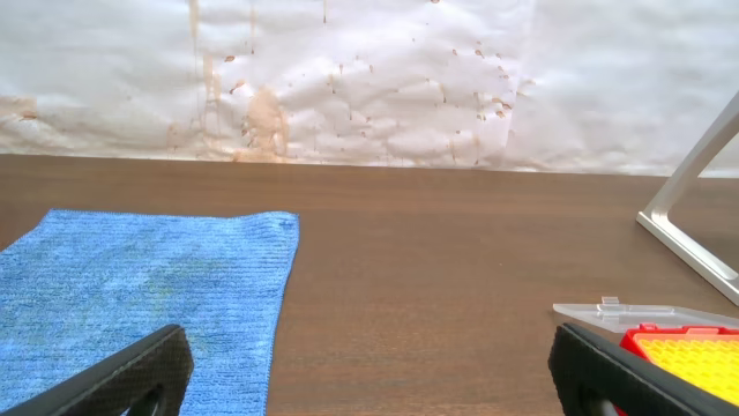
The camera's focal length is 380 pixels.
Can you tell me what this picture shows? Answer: A brown wood-look table holds a folded cloth on the left and a red and yellow box with a clear lid on the right, with a stained white sheet behind and two dark gripper fingers in front.
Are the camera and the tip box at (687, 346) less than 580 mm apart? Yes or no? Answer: Yes.
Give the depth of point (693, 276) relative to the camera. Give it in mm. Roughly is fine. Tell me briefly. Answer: The z-distance from the camera to point (693, 276) is 406 mm.
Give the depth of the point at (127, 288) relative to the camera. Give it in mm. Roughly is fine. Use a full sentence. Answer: The distance between the camera and the point at (127, 288) comes out to 341 mm.
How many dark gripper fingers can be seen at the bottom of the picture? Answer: Two
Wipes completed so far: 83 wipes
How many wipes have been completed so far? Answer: So far, 83 wipes have been completed.
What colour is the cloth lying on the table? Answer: Blue
